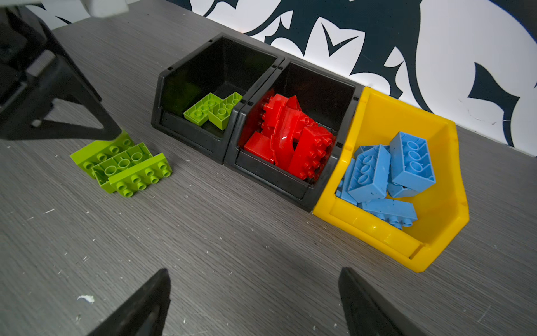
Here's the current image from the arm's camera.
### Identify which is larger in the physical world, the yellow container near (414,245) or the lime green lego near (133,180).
The yellow container

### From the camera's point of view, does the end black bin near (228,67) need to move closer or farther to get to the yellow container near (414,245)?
Closer

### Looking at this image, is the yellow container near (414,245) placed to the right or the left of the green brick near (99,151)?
Right

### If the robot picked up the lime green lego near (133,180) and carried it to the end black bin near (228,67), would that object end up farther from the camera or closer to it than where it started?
Farther

